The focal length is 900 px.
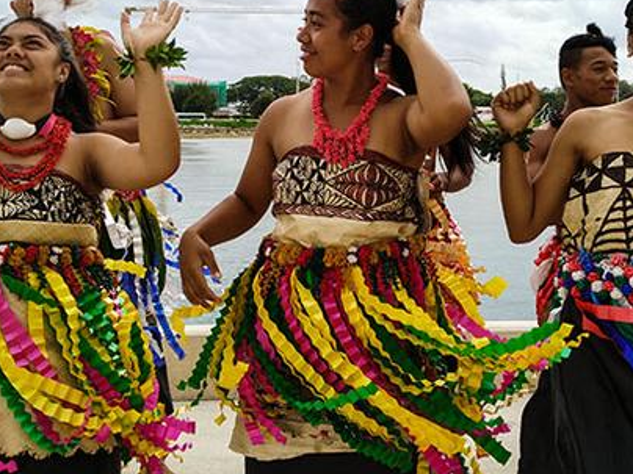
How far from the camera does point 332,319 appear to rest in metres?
2.21

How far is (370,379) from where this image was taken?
7.17ft

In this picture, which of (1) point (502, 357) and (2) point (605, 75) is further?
(2) point (605, 75)

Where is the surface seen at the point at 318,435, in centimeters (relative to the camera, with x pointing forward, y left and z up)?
(225, -1, -49)

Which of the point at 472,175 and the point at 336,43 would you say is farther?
the point at 472,175

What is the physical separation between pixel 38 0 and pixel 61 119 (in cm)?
39

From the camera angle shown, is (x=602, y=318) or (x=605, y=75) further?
(x=605, y=75)

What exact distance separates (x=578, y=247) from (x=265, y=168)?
0.89 m

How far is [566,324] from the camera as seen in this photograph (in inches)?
89.8

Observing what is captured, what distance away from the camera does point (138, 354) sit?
7.70 ft

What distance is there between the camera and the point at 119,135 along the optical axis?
117 inches

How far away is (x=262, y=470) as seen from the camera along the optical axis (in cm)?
233

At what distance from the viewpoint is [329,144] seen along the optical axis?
2.27m

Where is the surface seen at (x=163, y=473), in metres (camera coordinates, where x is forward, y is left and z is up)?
(3.32, 0.55, -0.86)

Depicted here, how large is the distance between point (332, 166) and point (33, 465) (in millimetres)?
1026

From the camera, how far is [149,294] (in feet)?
10.8

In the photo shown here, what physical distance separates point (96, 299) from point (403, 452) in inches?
33.3

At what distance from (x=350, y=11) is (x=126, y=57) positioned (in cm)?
58

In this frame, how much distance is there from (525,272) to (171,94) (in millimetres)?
5801

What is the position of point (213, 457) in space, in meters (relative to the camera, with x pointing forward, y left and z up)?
(3.63, 0.41, -0.88)

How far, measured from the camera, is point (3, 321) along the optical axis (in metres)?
2.16
